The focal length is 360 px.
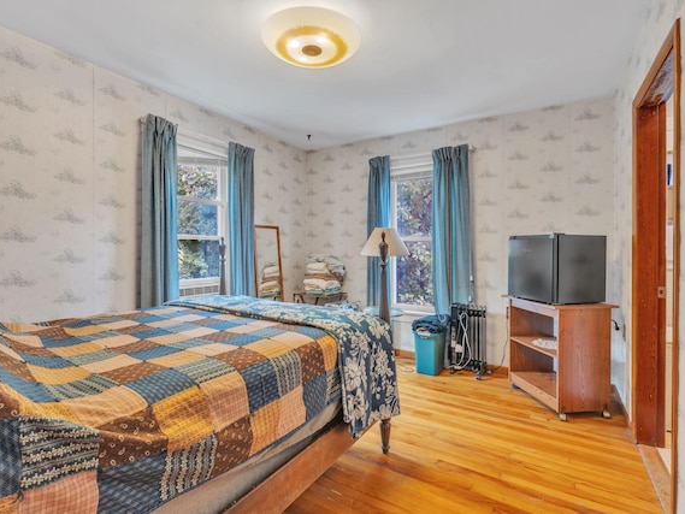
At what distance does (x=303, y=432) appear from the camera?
5.02ft

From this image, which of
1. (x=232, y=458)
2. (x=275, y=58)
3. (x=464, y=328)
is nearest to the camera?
(x=232, y=458)

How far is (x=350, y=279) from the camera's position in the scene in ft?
14.7

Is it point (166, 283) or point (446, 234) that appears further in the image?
point (446, 234)

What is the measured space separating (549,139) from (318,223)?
2.71m

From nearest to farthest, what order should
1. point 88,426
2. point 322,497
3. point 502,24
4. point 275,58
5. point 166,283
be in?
point 88,426, point 322,497, point 502,24, point 275,58, point 166,283

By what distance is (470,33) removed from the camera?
219 centimetres

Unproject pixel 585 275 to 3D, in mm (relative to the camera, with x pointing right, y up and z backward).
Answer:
(1810, -135, -2694)

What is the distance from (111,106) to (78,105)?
0.22m

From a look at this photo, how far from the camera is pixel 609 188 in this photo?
3131 millimetres

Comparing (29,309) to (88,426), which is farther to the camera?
(29,309)

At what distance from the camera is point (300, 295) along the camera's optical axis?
4317 millimetres

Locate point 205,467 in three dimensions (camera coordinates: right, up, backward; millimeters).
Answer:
(-406, -622, -1071)

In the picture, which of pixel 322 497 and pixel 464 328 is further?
pixel 464 328

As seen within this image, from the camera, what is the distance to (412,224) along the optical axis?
4186 mm

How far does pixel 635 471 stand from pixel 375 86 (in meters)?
3.02

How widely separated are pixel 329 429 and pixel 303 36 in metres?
2.04

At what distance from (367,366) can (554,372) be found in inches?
90.0

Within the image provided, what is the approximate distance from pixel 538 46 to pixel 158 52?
8.23ft

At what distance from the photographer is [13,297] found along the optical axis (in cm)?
225

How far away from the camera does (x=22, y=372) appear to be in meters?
1.07

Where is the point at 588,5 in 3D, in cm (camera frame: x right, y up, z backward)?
(133, 136, -196)

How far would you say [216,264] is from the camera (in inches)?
143
